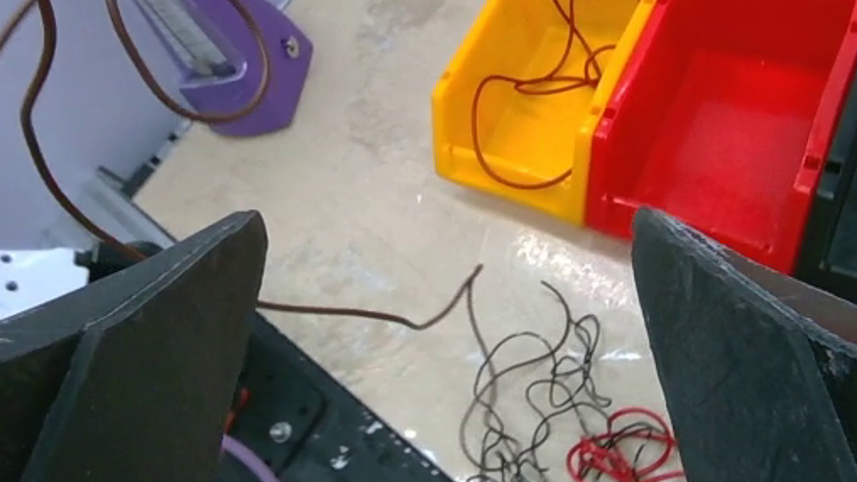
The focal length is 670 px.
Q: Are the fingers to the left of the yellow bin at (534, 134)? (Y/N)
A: Y
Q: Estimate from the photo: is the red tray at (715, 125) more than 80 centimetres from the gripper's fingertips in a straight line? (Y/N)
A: N
